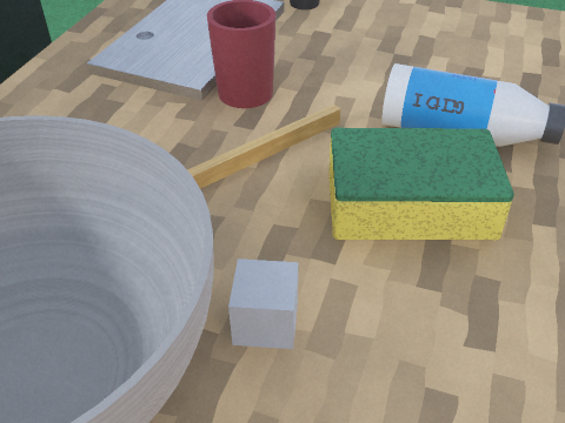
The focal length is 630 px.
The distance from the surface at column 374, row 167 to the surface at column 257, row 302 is 129 millimetres.
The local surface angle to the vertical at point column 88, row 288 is 52°.
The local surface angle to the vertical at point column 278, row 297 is 90°.
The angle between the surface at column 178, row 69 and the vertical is 90°.
